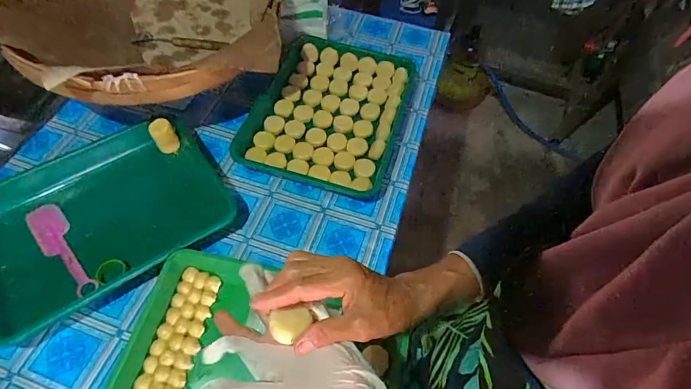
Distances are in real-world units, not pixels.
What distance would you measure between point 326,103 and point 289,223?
26.6 centimetres

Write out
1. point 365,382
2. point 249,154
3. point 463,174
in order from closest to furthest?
1. point 365,382
2. point 249,154
3. point 463,174

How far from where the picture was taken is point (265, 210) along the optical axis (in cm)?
64.6

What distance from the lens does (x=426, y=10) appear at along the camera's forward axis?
5.408ft

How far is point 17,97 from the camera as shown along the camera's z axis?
1180 mm

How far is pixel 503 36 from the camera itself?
1.595m

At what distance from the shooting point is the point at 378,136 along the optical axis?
70.2cm

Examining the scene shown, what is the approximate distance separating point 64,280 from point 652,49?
71.28 inches

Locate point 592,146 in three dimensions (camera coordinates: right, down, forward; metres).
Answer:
(1.097, -0.215, 1.657)

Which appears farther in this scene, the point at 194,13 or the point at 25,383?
the point at 194,13

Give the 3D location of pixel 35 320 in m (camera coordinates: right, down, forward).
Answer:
(-0.435, 0.176, 0.525)

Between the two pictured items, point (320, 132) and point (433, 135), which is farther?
point (433, 135)

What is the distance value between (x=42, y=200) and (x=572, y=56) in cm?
189.8

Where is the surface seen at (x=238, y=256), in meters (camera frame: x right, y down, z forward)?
(-0.171, 0.100, 0.600)

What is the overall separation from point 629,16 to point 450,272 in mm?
1390

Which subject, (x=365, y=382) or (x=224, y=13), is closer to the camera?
(x=365, y=382)

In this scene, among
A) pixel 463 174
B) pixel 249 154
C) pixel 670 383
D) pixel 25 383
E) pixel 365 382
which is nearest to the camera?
pixel 670 383

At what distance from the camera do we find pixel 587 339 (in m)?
0.201

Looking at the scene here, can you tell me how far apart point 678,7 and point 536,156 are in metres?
0.676

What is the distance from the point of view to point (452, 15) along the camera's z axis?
5.403ft

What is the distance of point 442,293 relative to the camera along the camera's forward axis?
356mm

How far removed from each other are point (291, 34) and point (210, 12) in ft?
0.598

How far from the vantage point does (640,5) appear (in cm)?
119.2
